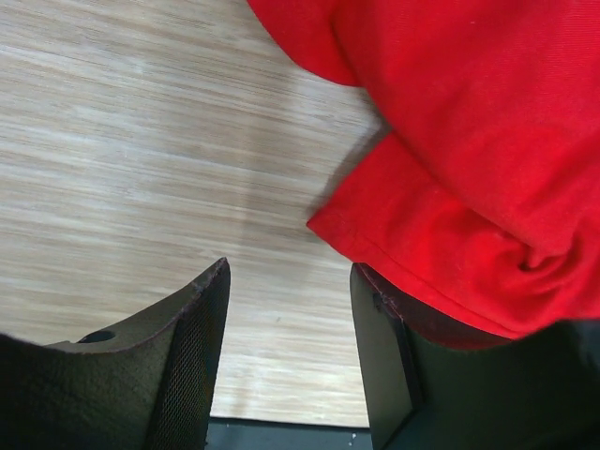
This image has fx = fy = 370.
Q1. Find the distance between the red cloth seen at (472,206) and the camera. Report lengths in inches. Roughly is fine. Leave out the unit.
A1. 6

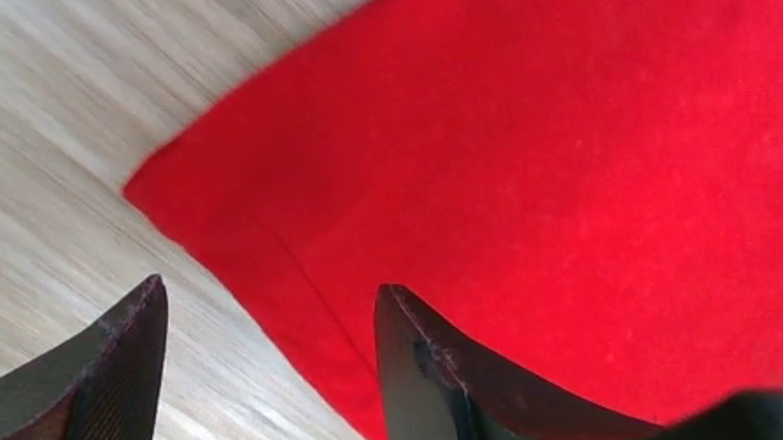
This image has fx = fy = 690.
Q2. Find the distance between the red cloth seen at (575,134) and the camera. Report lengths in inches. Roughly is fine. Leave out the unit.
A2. 7

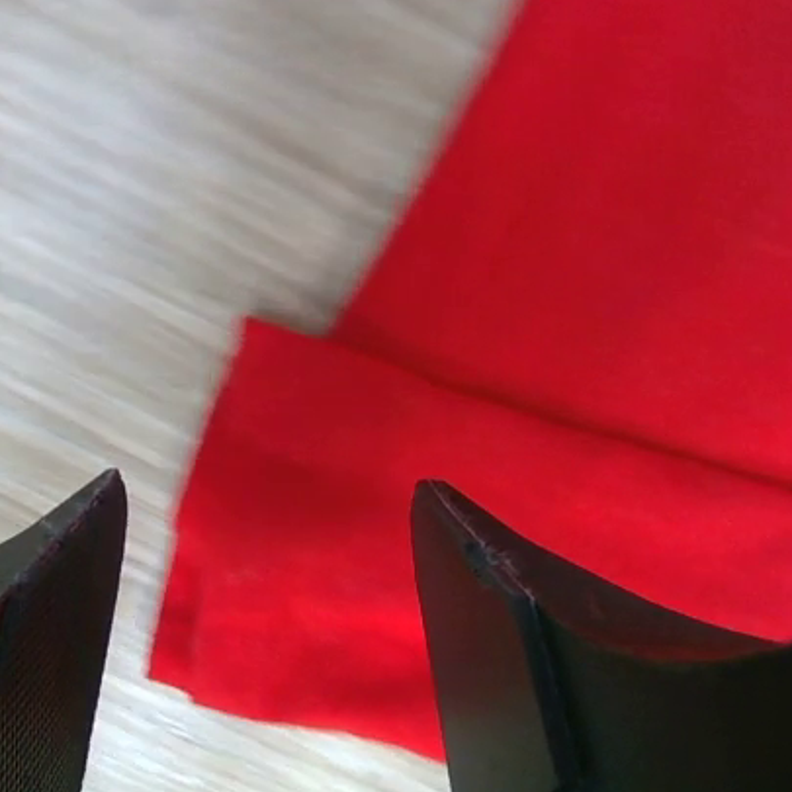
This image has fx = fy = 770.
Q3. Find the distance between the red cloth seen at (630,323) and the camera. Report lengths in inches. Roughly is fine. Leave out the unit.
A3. 6

